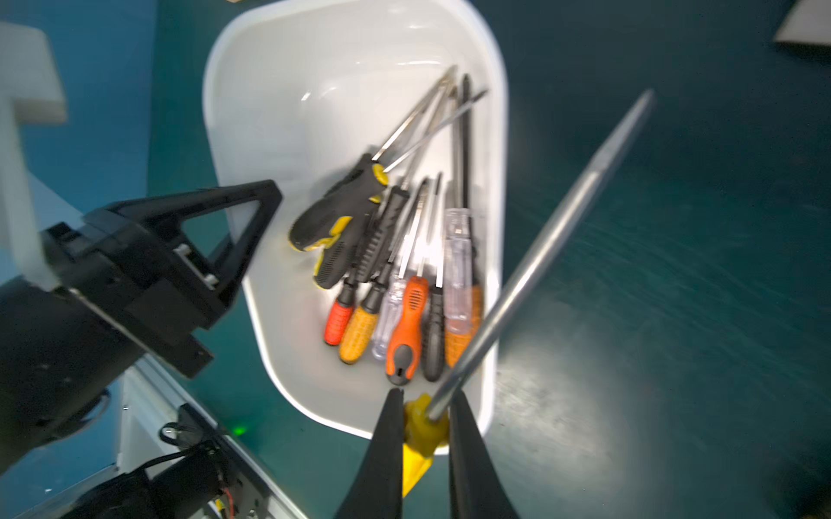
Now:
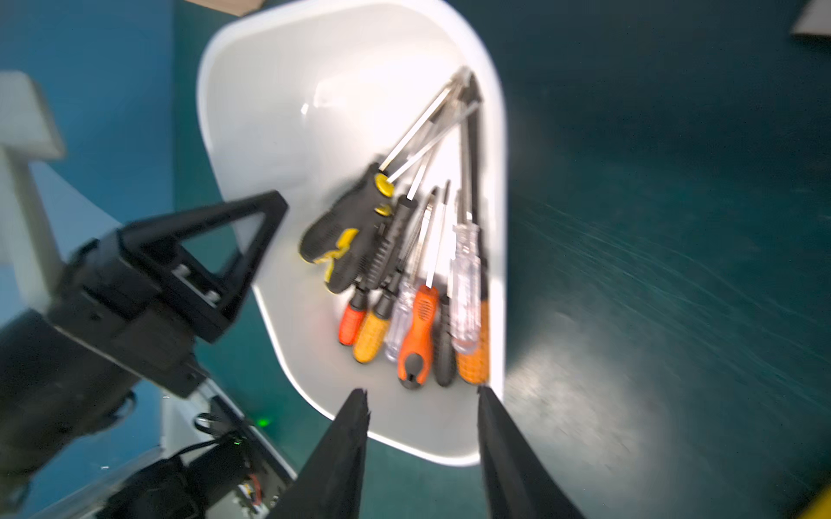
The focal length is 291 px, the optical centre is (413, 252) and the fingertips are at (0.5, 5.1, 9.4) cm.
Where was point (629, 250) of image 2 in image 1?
[628, 238]
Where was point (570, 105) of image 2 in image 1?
[573, 98]
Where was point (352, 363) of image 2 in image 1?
[337, 363]
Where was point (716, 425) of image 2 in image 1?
[713, 408]
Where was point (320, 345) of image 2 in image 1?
[304, 345]
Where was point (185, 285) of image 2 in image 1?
[185, 264]
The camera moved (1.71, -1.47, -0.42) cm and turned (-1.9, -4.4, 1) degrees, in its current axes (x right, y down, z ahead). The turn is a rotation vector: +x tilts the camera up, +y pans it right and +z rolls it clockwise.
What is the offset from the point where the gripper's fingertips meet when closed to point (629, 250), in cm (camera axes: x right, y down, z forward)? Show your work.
In image 1: (628, 238)
Lens distortion: small
Corrected for the turn = (628, 238) rotated by (1.9, 4.4, -1) degrees = (665, 223)
Shift in x = 665 - 629 = 36 px
Pixels from centre = 665 - 413 = 252 px
Depth = (focal length * move right - pixels from centre * move ahead) / shift = (291 * 1.71 - 252 * (-0.42)) / 36 = (497.61 - (-105.84)) / 36 = 603.45 / 36 = 16.8 cm
Right of the camera = (x - centre x) * depth / focal length = (629 - 413) * 16.8 / 291 = 12.5 cm
Down from the camera = (y - centre y) * depth / focal length = (250 - 252) * 16.8 / 291 = -0.1 cm
Offset = (right, down, depth) - fingertips = (12.5, -0.1, 16.8) - (0.5, 5.1, 9.4) = (12.0, -5.2, 7.4) cm
Between the fingers? no
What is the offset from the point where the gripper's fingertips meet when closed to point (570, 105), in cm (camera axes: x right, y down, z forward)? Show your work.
In image 1: (573, 98)
Lens distortion: small
Corrected for the turn = (573, 98) rotated by (1.9, 4.4, -1) degrees = (604, 75)
Shift in x = 604 - 570 = 34 px
Pixels from centre = 604 - 413 = 191 px
Depth = (focal length * move right - pixels from centre * move ahead) / shift = (291 * 1.71 - 191 * (-0.42)) / 34 = (497.61 - (-80.22)) / 34 = 577.83 / 34 = 17.0 cm
Right of the camera: about 9.2 cm
Down from the camera: about -8.0 cm
Offset = (right, down, depth) - fingertips = (9.2, -8.0, 17.0) - (0.5, 5.1, 9.4) = (8.7, -13.1, 7.6) cm
Between the fingers? no
